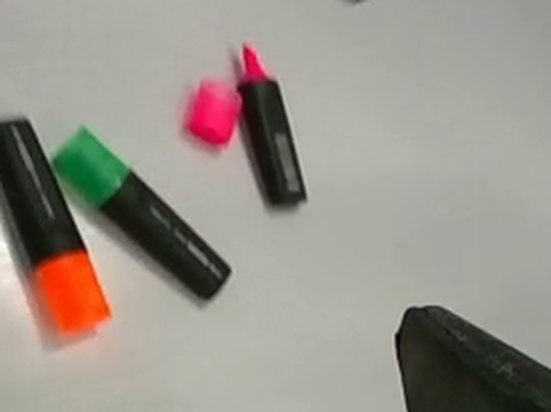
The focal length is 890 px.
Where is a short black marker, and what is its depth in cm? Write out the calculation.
Position in the image: (87, 166)
Endpoints: (64, 143), (219, 290)
Span in the image = √((219 − 64)² + (290 − 143)²) = 214 px
Physical span ≈ 10.3 cm
Depth = focal length × physical span / span in the image = 890 × 10.3 / 214 = 42.8 cm
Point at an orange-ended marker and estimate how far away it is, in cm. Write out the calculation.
Position in the image: (66, 281)
Endpoints: (0, 120), (85, 333)
Span in the image = √((85 − 0)² + (333 − 120)²) = 229 px
Physical span ≈ 10.6 cm
Depth = focal length × physical span / span in the image = 890 × 10.6 / 229 = 41.2 cm
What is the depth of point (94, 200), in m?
0.425
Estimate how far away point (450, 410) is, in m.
0.122
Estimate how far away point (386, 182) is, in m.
0.544
